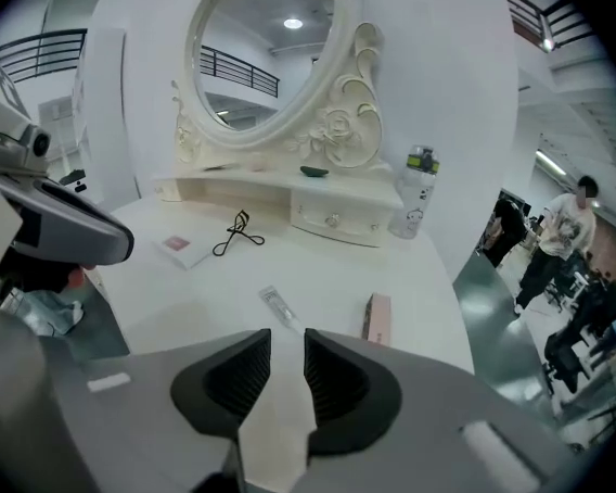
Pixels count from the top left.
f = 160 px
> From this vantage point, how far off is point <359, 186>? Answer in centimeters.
26.6
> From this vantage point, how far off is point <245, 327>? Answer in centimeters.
14.0
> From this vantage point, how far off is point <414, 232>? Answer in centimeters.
30.9
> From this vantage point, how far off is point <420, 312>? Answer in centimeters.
17.1
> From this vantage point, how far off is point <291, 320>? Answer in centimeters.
15.2
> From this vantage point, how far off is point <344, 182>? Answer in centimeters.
27.6
